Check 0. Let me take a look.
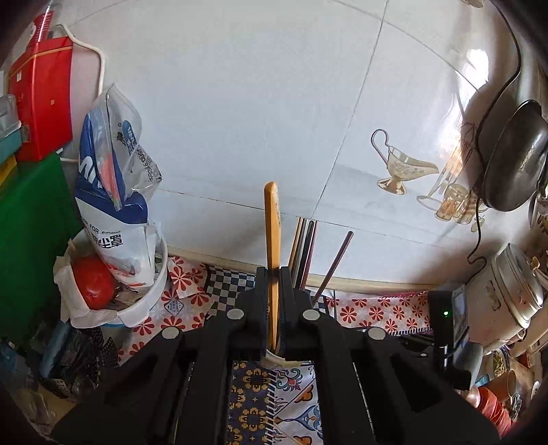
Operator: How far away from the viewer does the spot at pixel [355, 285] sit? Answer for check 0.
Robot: 40 centimetres
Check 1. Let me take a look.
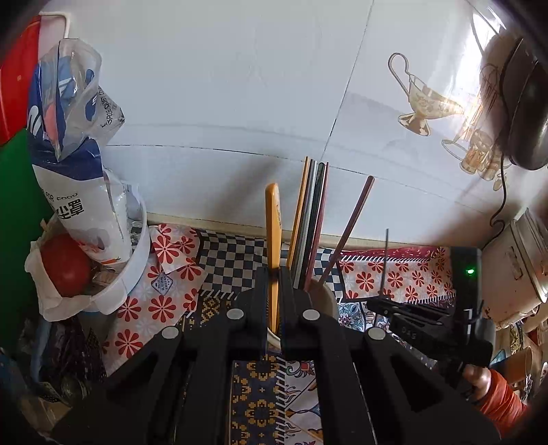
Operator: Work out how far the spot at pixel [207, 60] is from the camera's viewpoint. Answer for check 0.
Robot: 17 centimetres
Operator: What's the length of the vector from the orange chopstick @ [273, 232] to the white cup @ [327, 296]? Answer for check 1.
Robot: 15 centimetres
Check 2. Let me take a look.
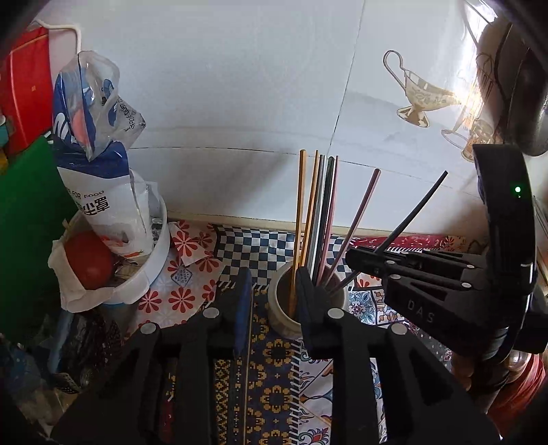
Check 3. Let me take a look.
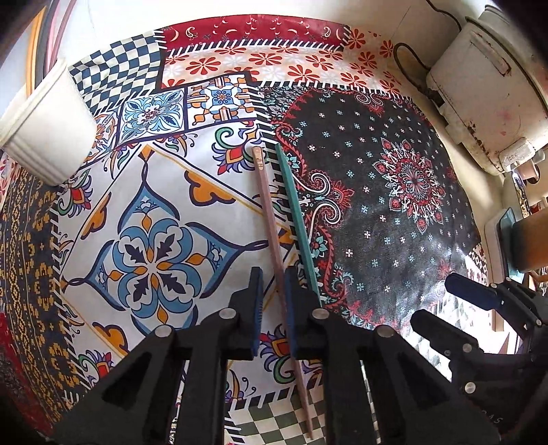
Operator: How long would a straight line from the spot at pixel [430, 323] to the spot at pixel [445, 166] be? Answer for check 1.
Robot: 22 centimetres
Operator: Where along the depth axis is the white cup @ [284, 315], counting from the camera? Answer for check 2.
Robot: 20 centimetres
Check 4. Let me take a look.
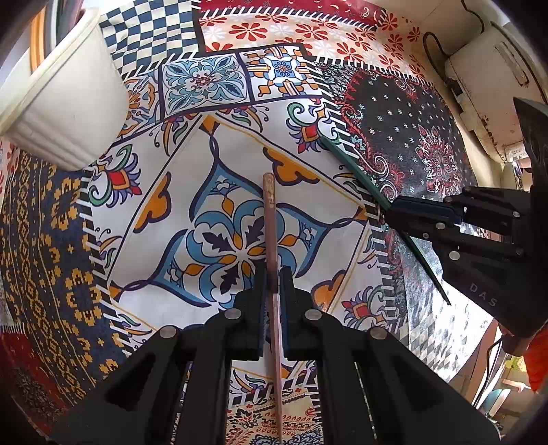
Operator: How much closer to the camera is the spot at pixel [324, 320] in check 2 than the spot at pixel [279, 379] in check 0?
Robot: 19 centimetres
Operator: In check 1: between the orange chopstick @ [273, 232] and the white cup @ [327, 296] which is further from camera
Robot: The white cup
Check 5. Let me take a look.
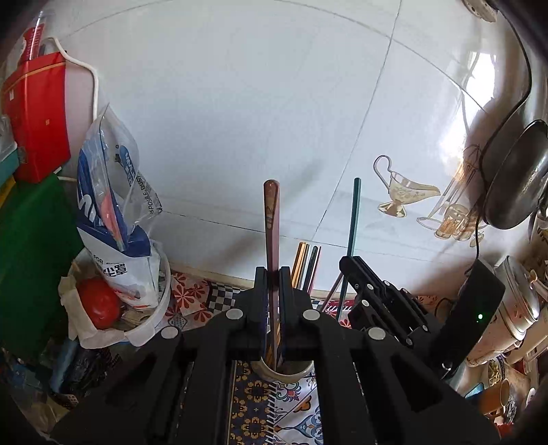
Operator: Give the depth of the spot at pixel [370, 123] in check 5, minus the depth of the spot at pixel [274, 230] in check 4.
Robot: 7 centimetres
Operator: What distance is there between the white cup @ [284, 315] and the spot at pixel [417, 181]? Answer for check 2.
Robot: 27 centimetres
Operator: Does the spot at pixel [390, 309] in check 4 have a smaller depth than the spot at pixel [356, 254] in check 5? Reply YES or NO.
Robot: YES
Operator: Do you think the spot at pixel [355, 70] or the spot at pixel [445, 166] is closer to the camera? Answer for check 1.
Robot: The spot at pixel [355, 70]
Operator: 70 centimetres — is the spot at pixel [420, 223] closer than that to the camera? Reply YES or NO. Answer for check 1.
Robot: YES
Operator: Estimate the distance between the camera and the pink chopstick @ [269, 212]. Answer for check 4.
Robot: 13 centimetres
